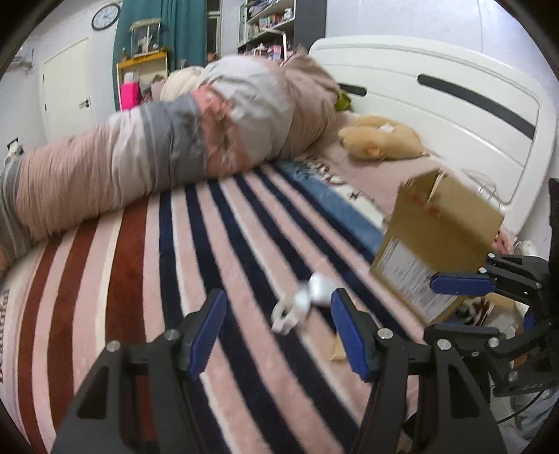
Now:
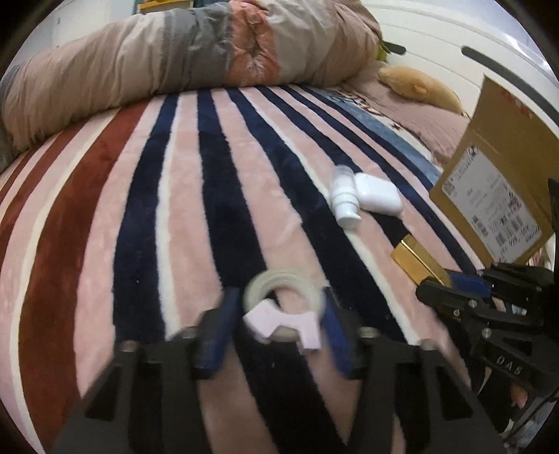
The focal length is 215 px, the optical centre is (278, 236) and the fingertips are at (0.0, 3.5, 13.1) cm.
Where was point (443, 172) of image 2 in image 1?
[378, 252]
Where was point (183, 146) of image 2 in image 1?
[187, 267]
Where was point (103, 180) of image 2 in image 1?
[139, 299]
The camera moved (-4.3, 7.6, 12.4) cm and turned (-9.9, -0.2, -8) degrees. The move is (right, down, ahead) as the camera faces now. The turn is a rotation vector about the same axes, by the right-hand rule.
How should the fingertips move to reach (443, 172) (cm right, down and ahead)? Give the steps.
Match in image 1: (378, 252)
Lens distortion: too large to triangulate
Estimated depth: about 19.3 cm
Right of the camera: about 19.7 cm
Down from the camera: about -7.7 cm
Offset = (right, down, depth) - fingertips = (19.7, -7.7, 19.3) - (0.0, 3.5, 13.1) = (19.7, -11.2, 6.2) cm
Is that point where the fingertips would close? no
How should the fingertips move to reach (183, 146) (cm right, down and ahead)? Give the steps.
Match in image 1: (187, 267)
Lens distortion: too large to triangulate
Estimated depth: about 21.0 cm
Right of the camera: about -10.7 cm
Down from the camera: about -10.1 cm
Offset = (right, down, depth) - fingertips = (-10.7, -10.1, 21.0) - (0.0, 3.5, 13.1) = (-10.7, -13.6, 7.9) cm
Is that point where the fingertips would close? no
